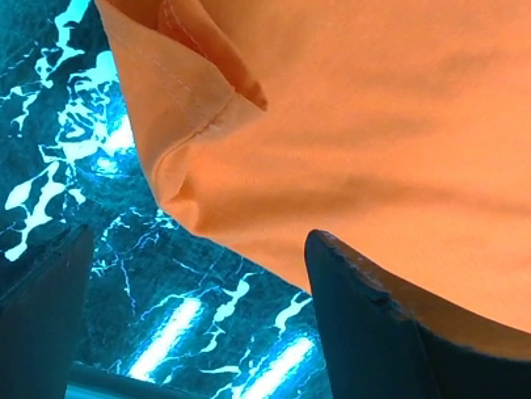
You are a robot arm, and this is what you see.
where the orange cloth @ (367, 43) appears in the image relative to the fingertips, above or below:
above
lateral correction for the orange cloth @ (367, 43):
right
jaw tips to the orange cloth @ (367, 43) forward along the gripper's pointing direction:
3 inches
